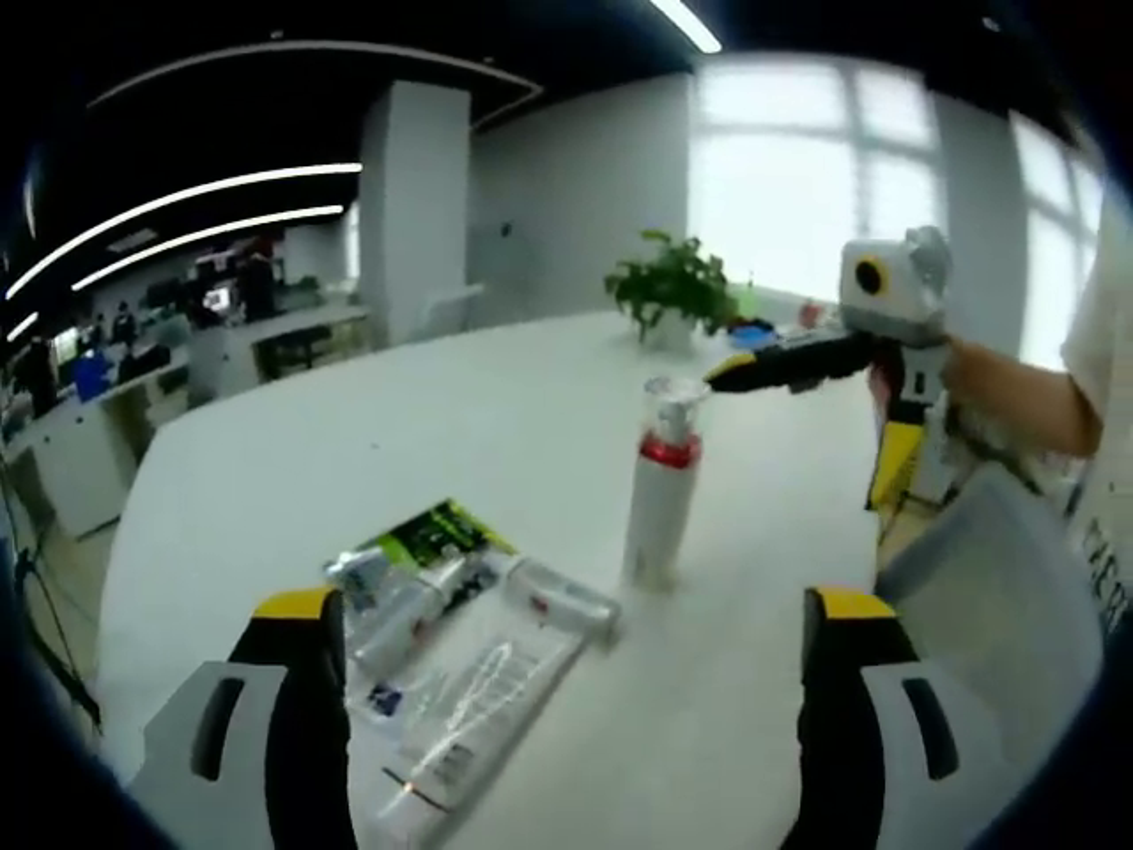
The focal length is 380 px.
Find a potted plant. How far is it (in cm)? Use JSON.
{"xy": [670, 293], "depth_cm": 93.1}
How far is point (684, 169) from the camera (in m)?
2.11
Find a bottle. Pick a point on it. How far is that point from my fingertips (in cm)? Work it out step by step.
Where the fingertips would meet: pixel (568, 571), depth ≈ 12.4 cm
Bottle: pixel (666, 468), depth ≈ 23.6 cm
Ahead = object depth - fingertip depth = 23.6 - 12.4 = 11.2 cm
Right of the fingertips ≈ 6.0 cm
Down from the fingertips ≈ -2.3 cm
Total distance = sqrt(ahead^2 + right^2 + down^2) = sqrt(11.2^2 + 6.0^2 + (-2.3)^2) = 12.9 cm
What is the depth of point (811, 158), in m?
1.56
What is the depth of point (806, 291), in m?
1.93
